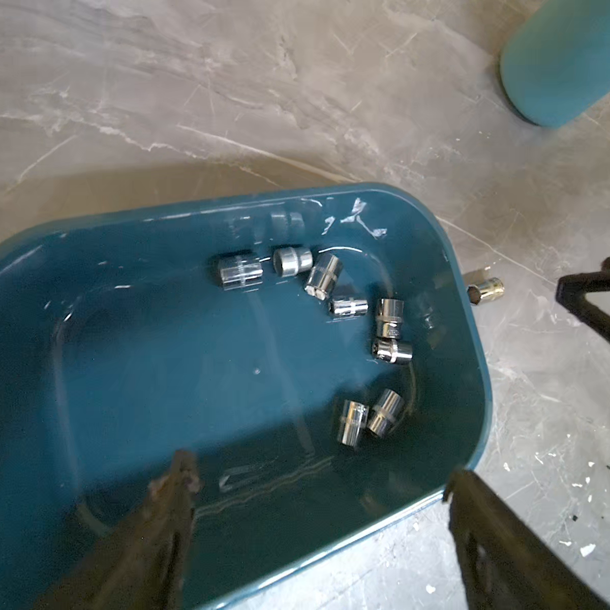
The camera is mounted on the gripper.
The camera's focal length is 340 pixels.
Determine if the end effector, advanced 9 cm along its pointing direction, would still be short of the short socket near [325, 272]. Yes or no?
yes
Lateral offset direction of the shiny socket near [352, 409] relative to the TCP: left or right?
right
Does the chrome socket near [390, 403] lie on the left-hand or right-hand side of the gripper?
right
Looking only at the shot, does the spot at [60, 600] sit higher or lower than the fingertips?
lower
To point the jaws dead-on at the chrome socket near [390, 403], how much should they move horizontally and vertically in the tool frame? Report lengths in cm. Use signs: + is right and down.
(+5.3, +8.6)
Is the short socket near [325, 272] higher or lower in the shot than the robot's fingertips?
higher
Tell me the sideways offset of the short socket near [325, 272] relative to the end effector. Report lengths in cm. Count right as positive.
+0.8
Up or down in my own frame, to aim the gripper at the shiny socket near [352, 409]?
down
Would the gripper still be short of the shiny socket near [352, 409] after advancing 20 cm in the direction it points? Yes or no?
no
